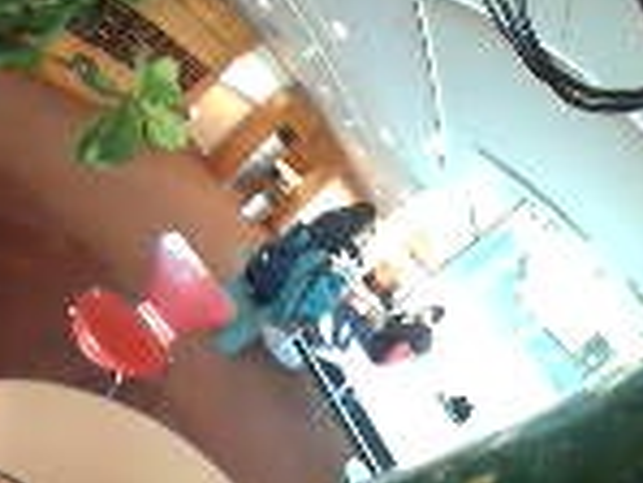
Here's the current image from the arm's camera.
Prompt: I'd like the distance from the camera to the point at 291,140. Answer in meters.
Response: approx. 7.030 m

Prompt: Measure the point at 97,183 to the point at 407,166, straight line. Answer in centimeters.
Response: approx. 426.0 cm

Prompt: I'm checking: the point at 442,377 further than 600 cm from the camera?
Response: no

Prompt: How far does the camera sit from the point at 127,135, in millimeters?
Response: approx. 1467 mm

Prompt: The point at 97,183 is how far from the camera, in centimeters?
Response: approx. 304.3 cm

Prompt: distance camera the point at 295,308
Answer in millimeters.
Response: approx. 2547 mm

